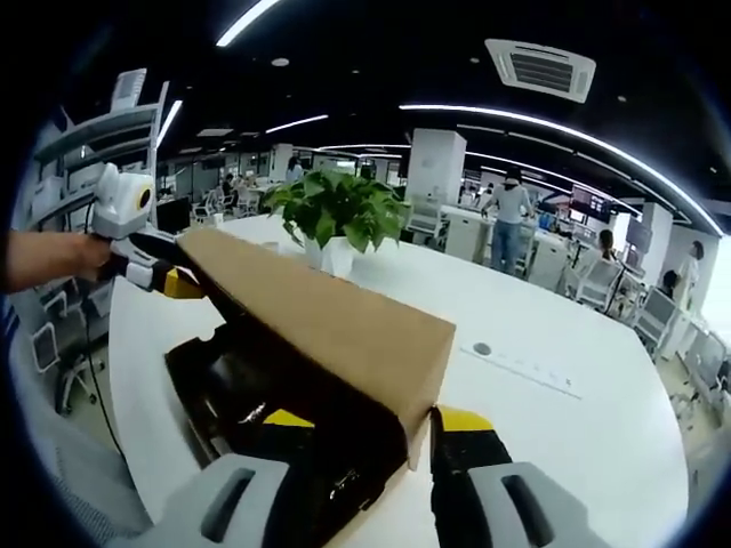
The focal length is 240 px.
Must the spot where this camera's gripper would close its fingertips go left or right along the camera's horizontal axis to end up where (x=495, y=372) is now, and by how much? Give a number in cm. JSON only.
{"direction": "right", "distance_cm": 20.7}

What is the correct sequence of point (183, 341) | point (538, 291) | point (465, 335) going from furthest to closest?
point (538, 291) → point (465, 335) → point (183, 341)

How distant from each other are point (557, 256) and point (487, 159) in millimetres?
4244

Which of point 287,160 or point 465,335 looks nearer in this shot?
point 465,335

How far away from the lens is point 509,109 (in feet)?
8.32

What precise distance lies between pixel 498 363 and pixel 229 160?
716.6 cm

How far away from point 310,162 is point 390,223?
6.42 m

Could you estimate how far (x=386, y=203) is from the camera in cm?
60.8

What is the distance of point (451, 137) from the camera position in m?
4.41

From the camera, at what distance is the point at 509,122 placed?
3336 millimetres

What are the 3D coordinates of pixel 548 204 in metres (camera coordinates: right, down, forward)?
(4.358, -2.249, 4.679)

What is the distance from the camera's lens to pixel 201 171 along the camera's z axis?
4438 mm

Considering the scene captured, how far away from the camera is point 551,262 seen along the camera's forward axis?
2438 mm

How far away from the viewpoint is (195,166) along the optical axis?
4.25 meters

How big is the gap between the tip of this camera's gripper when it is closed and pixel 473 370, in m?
0.32

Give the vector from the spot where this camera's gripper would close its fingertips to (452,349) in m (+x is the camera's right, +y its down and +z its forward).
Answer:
(0.137, 0.055, 0.320)

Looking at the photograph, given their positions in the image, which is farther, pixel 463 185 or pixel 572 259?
pixel 463 185

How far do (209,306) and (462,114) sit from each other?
17.346ft

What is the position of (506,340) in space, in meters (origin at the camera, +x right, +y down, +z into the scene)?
(0.295, 0.107, 0.486)

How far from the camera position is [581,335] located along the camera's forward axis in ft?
1.71

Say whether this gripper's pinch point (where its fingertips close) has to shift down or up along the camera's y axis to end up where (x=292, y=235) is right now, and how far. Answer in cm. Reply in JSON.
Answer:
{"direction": "up", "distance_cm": 24.0}

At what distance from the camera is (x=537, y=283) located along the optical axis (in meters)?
2.62

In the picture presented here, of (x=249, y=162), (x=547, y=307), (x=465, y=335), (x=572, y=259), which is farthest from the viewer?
(x=249, y=162)

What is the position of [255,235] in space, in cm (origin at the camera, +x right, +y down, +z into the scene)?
(-59.7, -28.4, 105.7)

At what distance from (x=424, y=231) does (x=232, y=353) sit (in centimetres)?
319.4

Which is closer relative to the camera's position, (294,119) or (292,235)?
(292,235)

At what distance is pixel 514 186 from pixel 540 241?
811 mm
